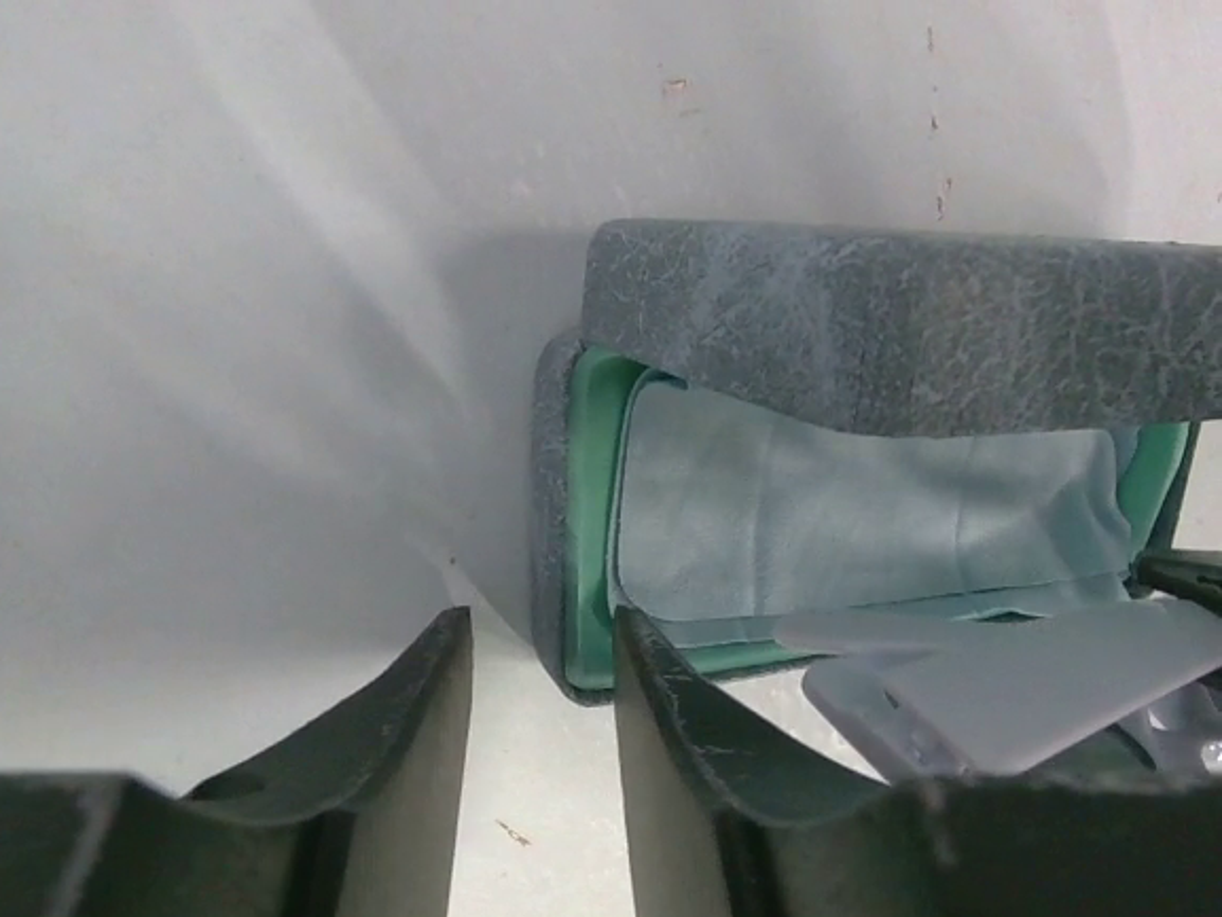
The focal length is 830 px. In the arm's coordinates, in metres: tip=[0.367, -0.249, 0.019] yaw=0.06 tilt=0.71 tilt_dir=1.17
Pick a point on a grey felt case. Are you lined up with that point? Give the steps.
Grey felt case: at (848, 329)
Going straight down, the gripper lands at: (541, 612)
Error right in the picture ~ 0.004 m
Error up in the picture ~ 0.052 m
Picture right, in the arm's axes = (cos(yaw), sin(yaw)) = (cos(0.06), sin(0.06)) = (0.998, 0.060)
Picture up, in the arm's axes = (-sin(yaw), cos(yaw)) = (-0.060, 0.998)
Move = error right * picture right + error up * picture up = 0.004 * (0.998, 0.060) + 0.052 * (-0.060, 0.998) = (0.001, 0.052) m
Target = tip + move = (0.367, -0.249) + (0.001, 0.052) = (0.368, -0.197) m
Length of the move = sqrt(0.001**2 + 0.052**2) = 0.052 m
Lined up (within 0.02 m)? 0.052 >= 0.02, so no
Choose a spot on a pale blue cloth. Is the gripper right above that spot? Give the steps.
Pale blue cloth: at (759, 517)
Going straight down, the gripper lands at: (541, 612)
Error right in the picture ~ 0.052 m
Error up in the picture ~ 0.011 m
Picture right, in the arm's axes = (cos(yaw), sin(yaw)) = (cos(0.06), sin(0.06)) = (0.998, 0.060)
Picture up, in the arm's axes = (-sin(yaw), cos(yaw)) = (-0.060, 0.998)
Move = error right * picture right + error up * picture up = 0.052 * (0.998, 0.060) + 0.011 * (-0.060, 0.998) = (0.051, 0.014) m
Target = tip + move = (0.367, -0.249) + (0.051, 0.014) = (0.418, -0.235) m
Length of the move = sqrt(0.051**2 + 0.014**2) = 0.053 m
Lined up (within 0.02 m)? 0.053 >= 0.02, so no
